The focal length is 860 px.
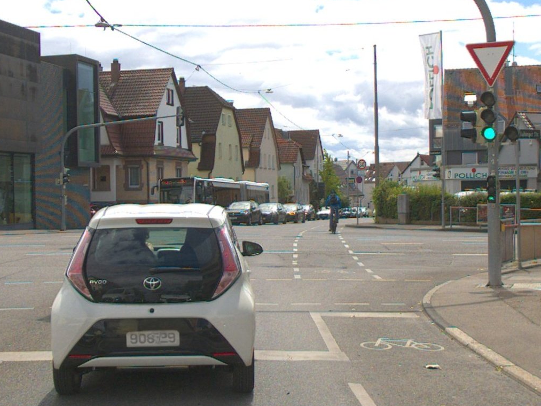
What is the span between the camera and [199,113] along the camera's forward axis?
76157mm

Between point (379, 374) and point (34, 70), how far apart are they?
4067cm

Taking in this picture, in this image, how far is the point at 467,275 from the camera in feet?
57.5

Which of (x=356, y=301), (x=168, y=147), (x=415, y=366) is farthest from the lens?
(x=168, y=147)

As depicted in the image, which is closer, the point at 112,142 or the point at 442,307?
the point at 442,307

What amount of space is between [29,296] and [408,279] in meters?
7.37

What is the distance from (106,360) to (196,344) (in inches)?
26.8

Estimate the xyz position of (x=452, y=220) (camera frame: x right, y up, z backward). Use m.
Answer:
(8.89, -0.80, -42.26)

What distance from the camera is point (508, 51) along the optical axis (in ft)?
48.4

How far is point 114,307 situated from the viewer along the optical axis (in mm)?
6440

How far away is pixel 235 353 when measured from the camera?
638cm

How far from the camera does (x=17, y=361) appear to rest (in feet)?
27.0

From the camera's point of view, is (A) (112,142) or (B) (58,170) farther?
(A) (112,142)

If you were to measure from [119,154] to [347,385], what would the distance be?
174ft

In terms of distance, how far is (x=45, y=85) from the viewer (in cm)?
4722

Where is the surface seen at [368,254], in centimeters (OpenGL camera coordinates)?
(279, -139, -2471)

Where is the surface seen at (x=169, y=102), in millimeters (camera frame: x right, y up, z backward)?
(-7569, 7132, -64041)

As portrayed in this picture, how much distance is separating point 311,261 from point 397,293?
24.1 ft

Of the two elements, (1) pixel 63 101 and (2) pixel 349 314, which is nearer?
(2) pixel 349 314

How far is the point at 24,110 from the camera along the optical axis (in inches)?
1723

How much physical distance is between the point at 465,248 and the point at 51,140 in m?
27.7

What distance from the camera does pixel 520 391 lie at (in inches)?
283

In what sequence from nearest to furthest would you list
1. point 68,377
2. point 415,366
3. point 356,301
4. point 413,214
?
point 68,377, point 415,366, point 356,301, point 413,214
